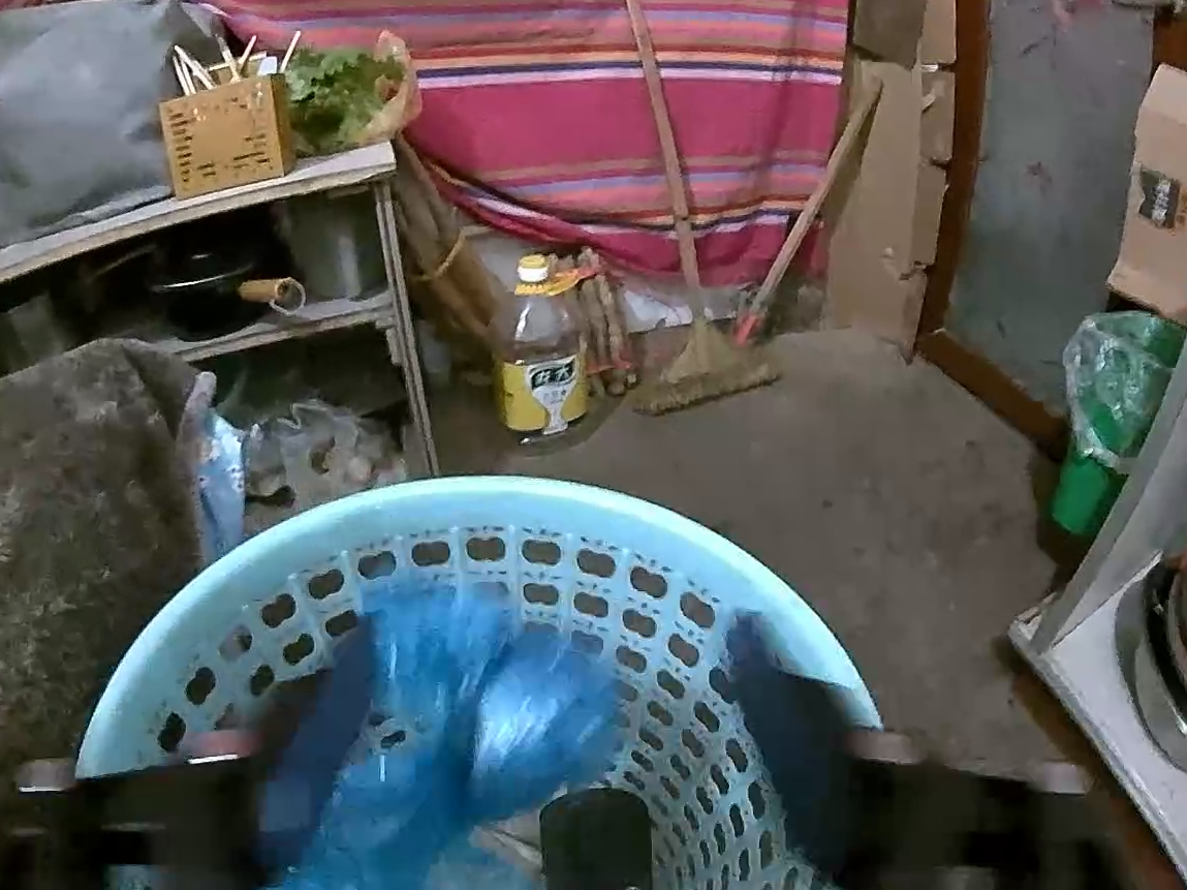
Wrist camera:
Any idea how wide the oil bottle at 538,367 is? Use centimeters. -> About 13.4 centimeters.
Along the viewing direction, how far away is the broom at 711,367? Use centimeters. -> About 125.4 centimeters.
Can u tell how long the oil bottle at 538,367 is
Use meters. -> About 0.308 meters.
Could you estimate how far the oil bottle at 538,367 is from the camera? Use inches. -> About 40.6 inches.
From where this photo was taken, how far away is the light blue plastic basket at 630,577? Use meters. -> About 0.253 meters.
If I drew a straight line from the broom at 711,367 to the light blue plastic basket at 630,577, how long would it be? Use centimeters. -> About 106.6 centimeters.
